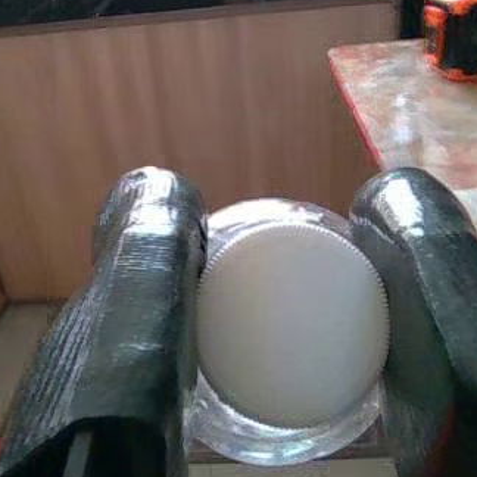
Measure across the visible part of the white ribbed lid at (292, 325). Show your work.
True size: about 2.7 cm
Endpoints: (292, 224), (292, 427)
Size in the image = 427 - 224 = 203 px
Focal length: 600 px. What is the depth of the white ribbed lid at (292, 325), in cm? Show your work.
Depth = focal length * true size / size in the image = 600 * 2.7 / 203 = 8.0 cm
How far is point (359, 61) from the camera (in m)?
0.757
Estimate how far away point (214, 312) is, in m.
0.082
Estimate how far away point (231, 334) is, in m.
0.081
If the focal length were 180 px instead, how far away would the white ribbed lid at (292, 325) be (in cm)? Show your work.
Depth = focal length * true size / size in the image = 180 * 2.7 / 203 = 2.4 cm
